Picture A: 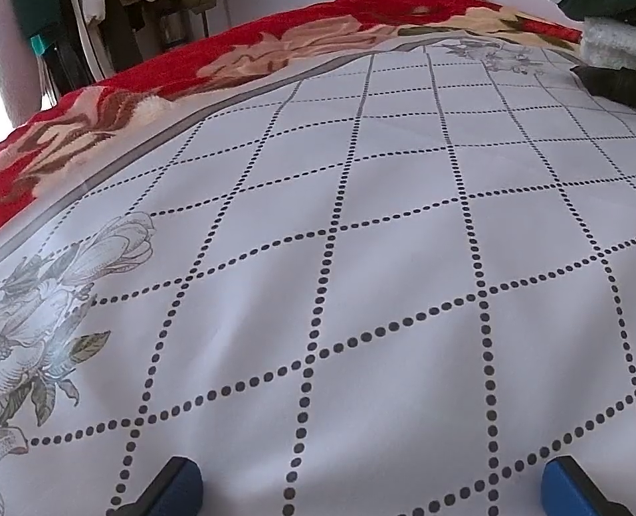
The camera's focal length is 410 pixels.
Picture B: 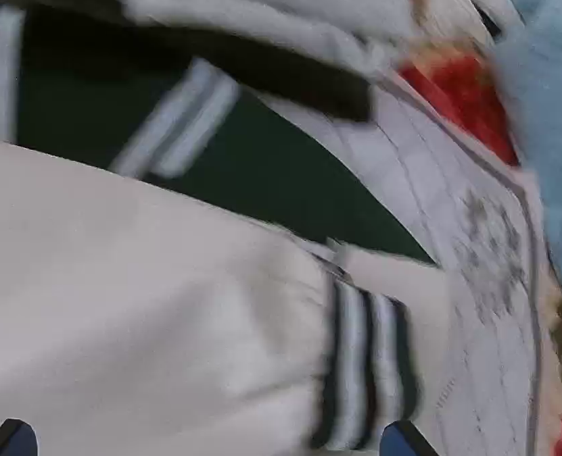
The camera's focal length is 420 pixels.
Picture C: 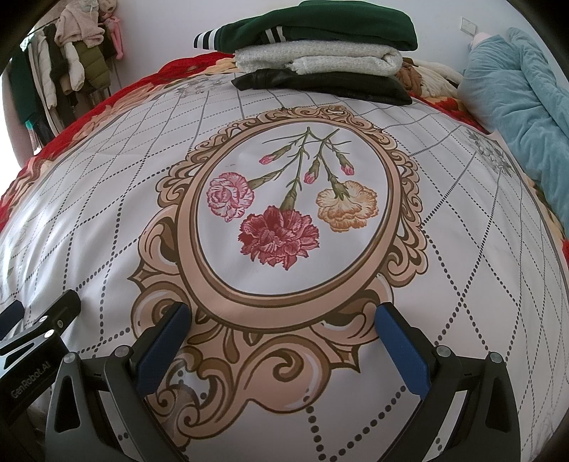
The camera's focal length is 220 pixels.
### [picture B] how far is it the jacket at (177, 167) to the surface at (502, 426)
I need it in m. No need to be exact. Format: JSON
{"estimate_m": 0.38}

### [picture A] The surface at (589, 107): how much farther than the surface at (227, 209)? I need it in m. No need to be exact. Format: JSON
{"estimate_m": 0.09}

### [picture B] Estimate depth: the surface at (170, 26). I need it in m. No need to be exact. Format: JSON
{"estimate_m": 0.25}

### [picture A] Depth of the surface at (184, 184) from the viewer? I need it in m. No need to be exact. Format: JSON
{"estimate_m": 0.20}

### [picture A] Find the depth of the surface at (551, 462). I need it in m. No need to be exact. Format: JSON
{"estimate_m": 0.08}

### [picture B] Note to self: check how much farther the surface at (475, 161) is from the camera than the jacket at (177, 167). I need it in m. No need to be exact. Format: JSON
{"estimate_m": 0.22}

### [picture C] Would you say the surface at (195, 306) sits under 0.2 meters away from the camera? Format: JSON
{"estimate": true}

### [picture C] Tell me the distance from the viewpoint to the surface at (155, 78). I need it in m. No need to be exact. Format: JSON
{"estimate_m": 0.58}

